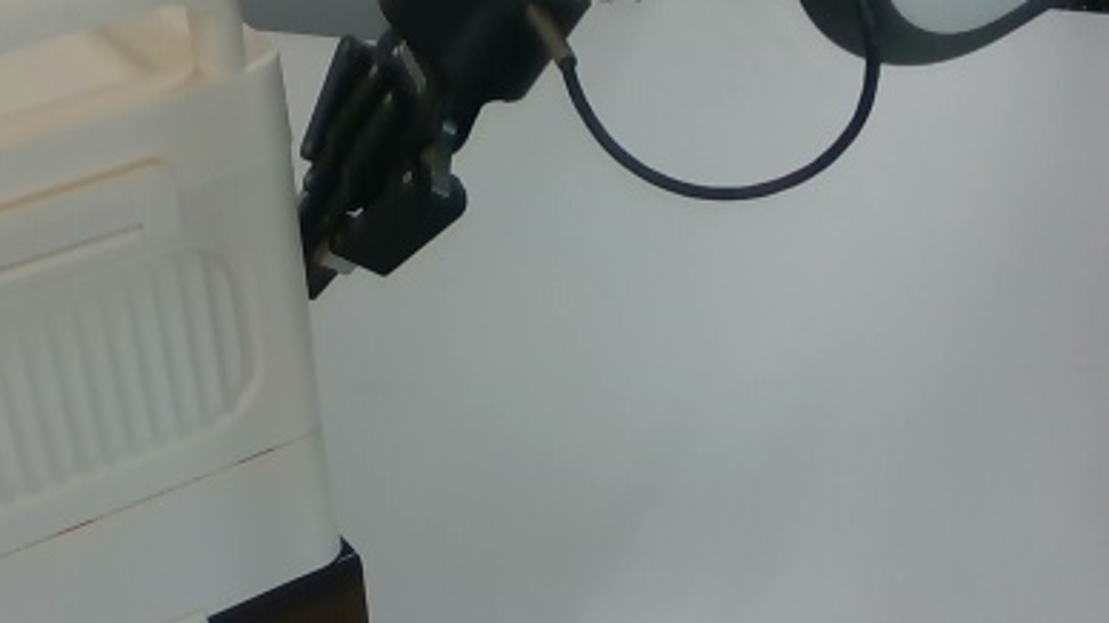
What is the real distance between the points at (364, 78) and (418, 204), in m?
0.075
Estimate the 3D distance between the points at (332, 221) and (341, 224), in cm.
1.5
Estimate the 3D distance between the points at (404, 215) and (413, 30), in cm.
7.4
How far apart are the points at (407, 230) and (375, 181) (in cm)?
3.3
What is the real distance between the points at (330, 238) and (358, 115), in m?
0.054
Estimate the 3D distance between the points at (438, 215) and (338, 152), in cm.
7.5
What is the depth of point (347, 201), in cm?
73.7
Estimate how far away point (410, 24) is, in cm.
69.3
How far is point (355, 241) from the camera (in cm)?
73.0
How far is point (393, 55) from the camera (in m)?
0.743
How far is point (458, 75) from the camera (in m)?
0.694
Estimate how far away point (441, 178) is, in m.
0.699
